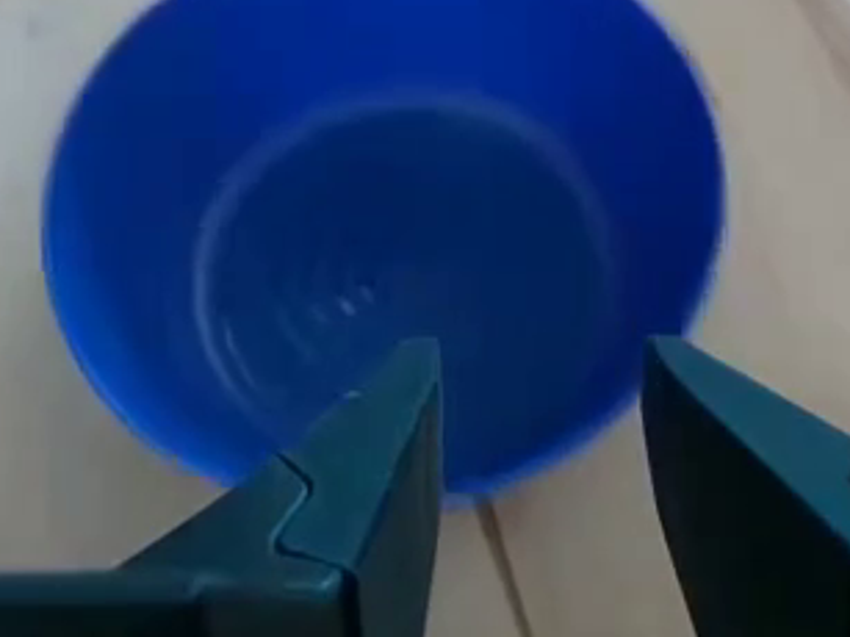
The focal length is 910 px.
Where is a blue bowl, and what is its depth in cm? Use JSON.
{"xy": [386, 145], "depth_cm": 21.0}
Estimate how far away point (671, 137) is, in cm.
17.5
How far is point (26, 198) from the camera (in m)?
0.209
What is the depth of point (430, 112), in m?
0.213
